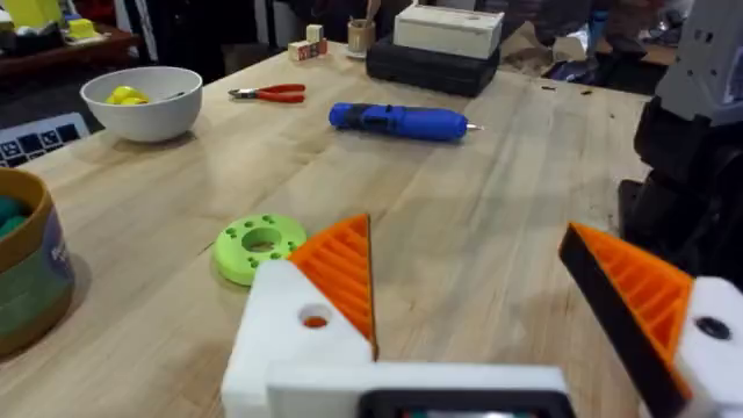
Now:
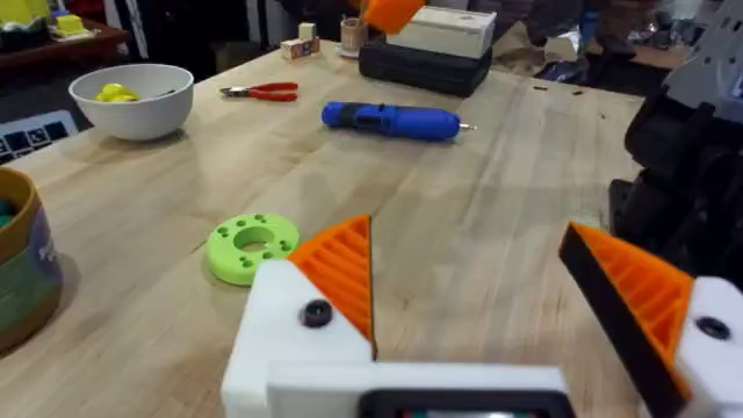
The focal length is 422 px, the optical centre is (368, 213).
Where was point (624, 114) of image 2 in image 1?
[632, 114]
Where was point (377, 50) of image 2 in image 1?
[384, 51]
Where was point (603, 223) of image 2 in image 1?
[612, 224]
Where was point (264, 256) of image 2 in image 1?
[271, 256]
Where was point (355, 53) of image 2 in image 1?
[362, 55]
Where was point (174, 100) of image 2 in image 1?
[183, 102]
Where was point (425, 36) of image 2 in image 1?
[432, 37]
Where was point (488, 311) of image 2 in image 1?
[495, 312]
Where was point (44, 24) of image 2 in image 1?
[57, 29]
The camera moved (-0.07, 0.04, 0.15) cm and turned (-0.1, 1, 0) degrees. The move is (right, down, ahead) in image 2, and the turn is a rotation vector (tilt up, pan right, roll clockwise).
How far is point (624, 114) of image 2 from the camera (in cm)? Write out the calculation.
Match in image 1: (632, 114)
Lens distortion: small
With the camera's turn undone = (632, 114) rotated by (0.1, -1, 0) degrees = (622, 114)
Parallax in x = 622 - 624 = -2 px, too small to triangulate
Depth by eye ≈ 76.6 cm
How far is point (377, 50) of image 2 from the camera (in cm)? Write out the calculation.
Match in image 1: (384, 51)
Lens distortion: small
With the camera's turn undone = (384, 51) rotated by (0.1, -1, 0) degrees = (377, 50)
Parallax in x = 377 - 377 = 0 px, too small to triangulate
Depth by eye ≈ 81.6 cm
